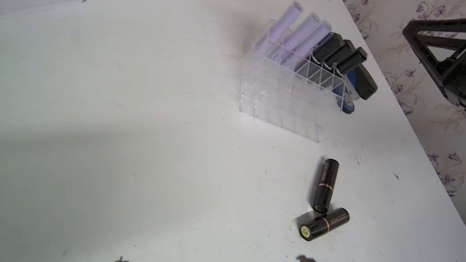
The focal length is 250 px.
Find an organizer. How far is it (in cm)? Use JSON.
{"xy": [306, 97], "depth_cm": 42.3}
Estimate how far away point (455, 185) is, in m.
0.602
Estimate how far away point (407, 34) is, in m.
0.295
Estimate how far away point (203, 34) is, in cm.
36.5
